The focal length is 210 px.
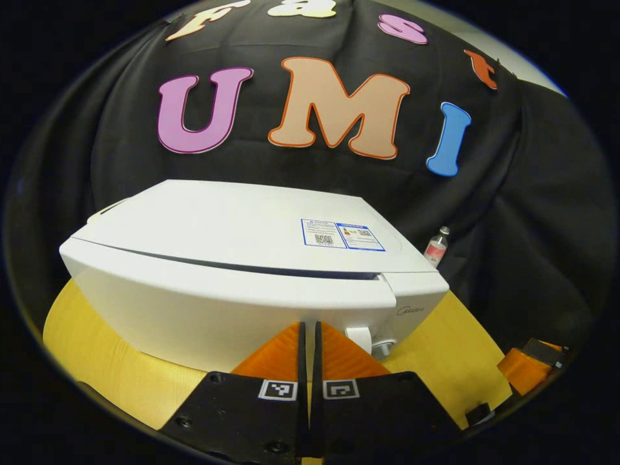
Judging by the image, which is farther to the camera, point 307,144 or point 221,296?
point 307,144

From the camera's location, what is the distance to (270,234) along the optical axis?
18.5 cm

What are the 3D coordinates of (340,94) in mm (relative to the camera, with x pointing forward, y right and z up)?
(398, 73, 387)

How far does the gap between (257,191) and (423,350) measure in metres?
0.472

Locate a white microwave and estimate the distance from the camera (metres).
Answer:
[234,258], 0.144 metres

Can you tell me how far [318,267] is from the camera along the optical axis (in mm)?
152

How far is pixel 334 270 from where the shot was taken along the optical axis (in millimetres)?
153

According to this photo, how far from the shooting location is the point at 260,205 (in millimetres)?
246

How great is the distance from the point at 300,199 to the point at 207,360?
0.875 ft

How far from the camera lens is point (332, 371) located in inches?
3.14

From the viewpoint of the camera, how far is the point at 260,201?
26.0 cm

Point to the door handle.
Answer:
(360, 339)

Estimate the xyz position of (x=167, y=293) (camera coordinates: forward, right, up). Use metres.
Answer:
(0.108, -0.095, -0.046)

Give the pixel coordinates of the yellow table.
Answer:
[92, 349]

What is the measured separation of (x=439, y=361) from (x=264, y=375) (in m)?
0.425

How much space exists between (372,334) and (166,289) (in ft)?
0.544

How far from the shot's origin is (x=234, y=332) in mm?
135

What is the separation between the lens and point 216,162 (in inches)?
19.27

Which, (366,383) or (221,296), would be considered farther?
(221,296)
